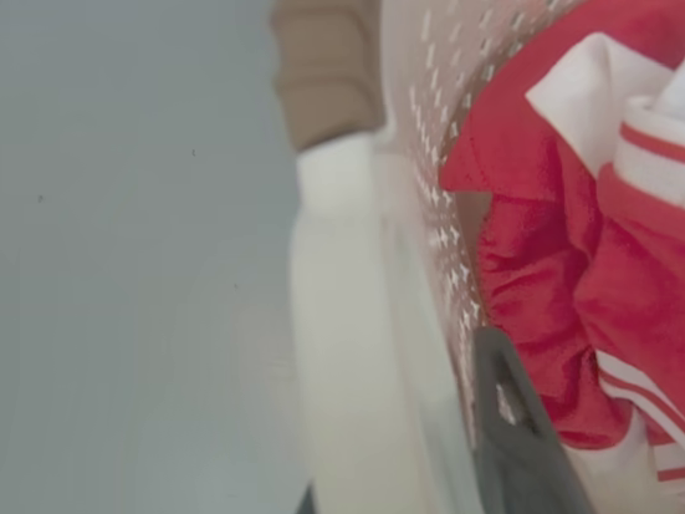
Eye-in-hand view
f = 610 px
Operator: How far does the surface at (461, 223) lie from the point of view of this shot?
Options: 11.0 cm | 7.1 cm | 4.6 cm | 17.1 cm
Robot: 17.1 cm
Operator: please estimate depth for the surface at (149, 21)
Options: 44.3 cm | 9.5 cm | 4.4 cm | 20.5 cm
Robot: 20.5 cm
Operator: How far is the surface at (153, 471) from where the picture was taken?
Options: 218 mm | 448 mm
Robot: 218 mm
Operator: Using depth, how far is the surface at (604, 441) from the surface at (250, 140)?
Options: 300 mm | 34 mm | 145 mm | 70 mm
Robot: 145 mm
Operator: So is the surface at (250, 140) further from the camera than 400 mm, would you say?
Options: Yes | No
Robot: No
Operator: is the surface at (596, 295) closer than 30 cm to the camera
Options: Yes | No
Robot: Yes
